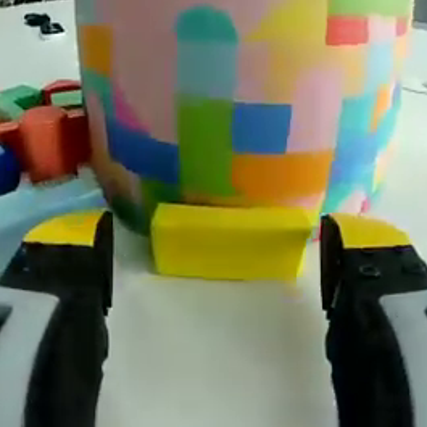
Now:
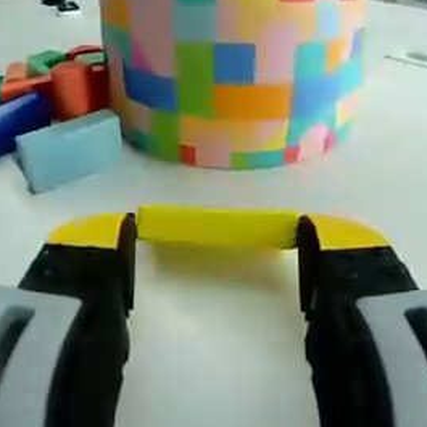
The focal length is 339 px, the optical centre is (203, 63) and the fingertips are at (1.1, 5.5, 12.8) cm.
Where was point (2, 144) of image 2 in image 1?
out of view
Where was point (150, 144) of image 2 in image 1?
[141, 218]
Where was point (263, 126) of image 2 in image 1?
[294, 202]
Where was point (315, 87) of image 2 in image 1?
[356, 148]
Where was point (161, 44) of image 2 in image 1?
[159, 98]
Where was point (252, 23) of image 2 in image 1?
[286, 72]
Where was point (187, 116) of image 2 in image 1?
[193, 191]
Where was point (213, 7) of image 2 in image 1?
[233, 48]
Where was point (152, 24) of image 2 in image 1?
[146, 70]
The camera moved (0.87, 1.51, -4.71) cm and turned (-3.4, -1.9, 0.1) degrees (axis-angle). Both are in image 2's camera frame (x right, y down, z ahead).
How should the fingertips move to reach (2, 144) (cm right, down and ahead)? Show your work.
In image 1: out of view, so can't triangulate
Depth ≈ 17.7 cm
Right of the camera ≈ -12.3 cm
Down from the camera ≈ 4.9 cm
From the fingertips = (right, down, depth) - fingertips = (-12.3, 4.9, 17.7) - (1.1, 5.5, 12.8) = (-13.4, -0.6, 4.9) cm
Between the fingers? no
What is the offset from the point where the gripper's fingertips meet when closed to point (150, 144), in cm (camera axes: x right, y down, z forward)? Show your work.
In image 1: (141, 218)
Lens distortion: too large to triangulate
Depth ≈ 19.5 cm
Right of the camera = (x - centre x) × depth / focal length = (150 - 203) × 19.5 / 339 = -3.0 cm
Down from the camera = (y - centre y) × depth / focal length = (144 - 63) × 19.5 / 339 = 4.7 cm
From the fingertips = (right, down, depth) - fingertips = (-3.0, 4.7, 19.5) - (1.1, 5.5, 12.8) = (-4.1, -0.8, 6.7) cm
Between the fingers? no
